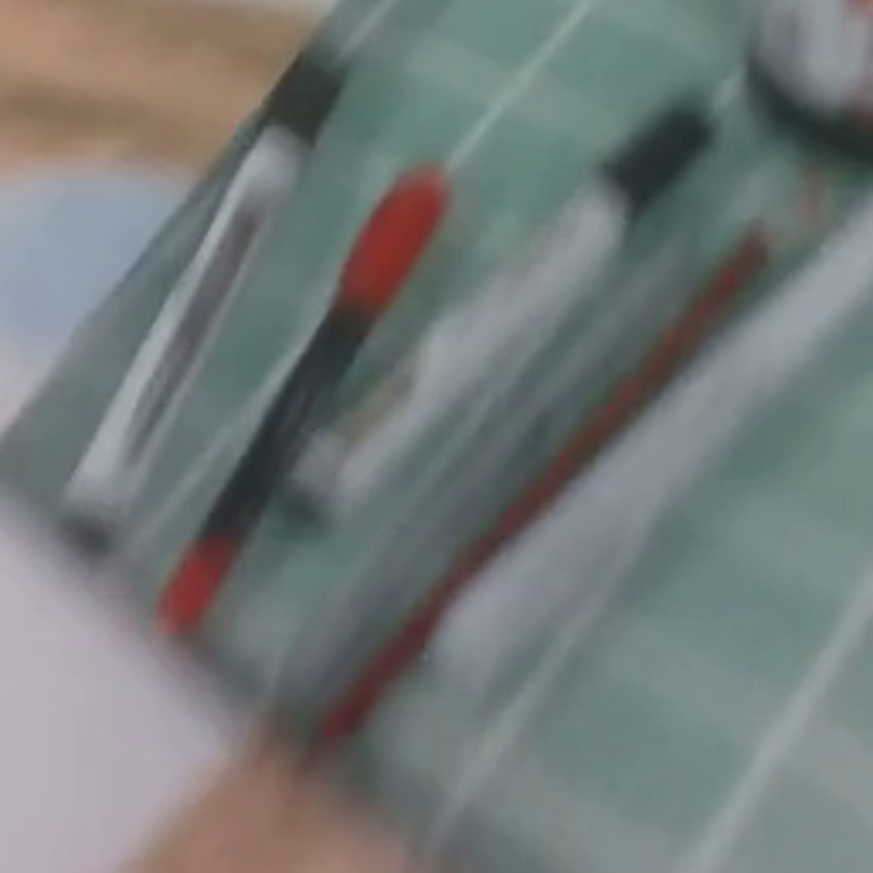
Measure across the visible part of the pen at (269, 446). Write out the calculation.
Actual size ≈ 12.8 cm
Edges: (163, 623), (434, 172)
Apparent size = √((434 - 163)² + (623 - 172)²) = 526 px
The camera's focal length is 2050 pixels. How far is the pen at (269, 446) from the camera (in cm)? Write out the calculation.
Distance = focal length · actual size / apparent size = 2050 · 12.8 / 526 = 49.9 cm
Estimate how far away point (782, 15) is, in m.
0.48
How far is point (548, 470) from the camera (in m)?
0.45
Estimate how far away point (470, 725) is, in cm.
42.5
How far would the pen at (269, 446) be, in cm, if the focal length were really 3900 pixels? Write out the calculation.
Distance = focal length · actual size / apparent size = 3900 · 12.8 / 526 = 94.9 cm
